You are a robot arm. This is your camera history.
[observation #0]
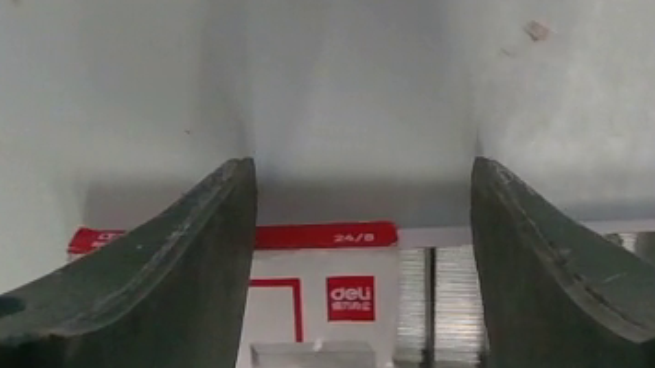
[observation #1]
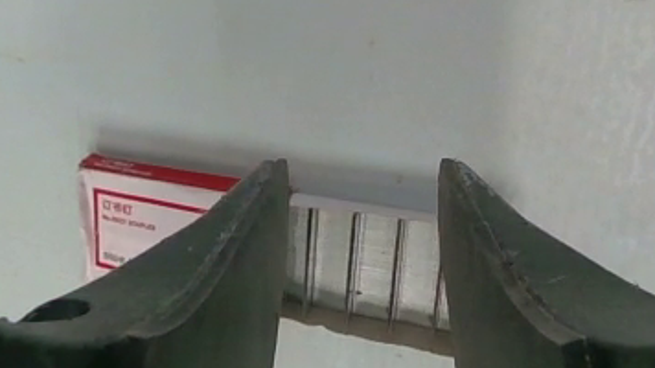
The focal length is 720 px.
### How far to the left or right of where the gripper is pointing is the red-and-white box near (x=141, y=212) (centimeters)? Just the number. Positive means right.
-6.8

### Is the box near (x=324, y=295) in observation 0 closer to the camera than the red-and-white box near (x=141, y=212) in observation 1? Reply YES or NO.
YES

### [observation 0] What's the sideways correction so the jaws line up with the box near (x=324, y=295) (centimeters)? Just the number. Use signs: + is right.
-0.8

